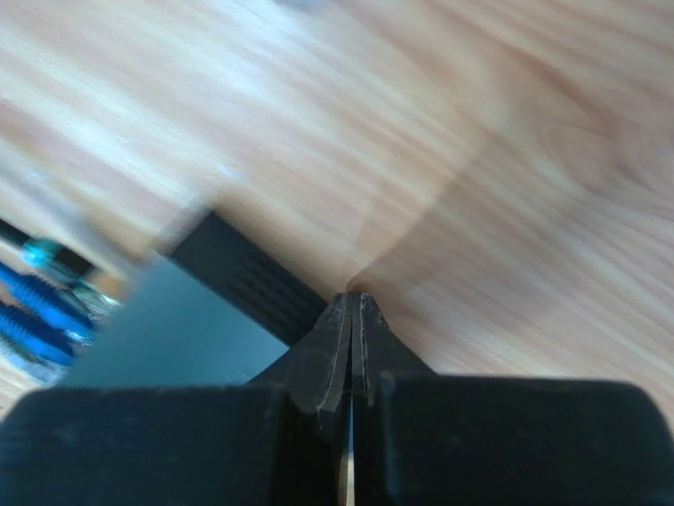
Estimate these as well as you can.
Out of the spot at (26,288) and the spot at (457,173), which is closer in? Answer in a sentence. It looks like the spot at (457,173) is nearer.
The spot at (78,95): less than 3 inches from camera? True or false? false
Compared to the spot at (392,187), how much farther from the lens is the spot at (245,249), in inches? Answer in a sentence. The spot at (245,249) is 0.9 inches farther back.
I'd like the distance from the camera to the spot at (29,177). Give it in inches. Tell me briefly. 6.3 inches or so.
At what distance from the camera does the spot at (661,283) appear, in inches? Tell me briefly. Estimated at 4.7 inches.
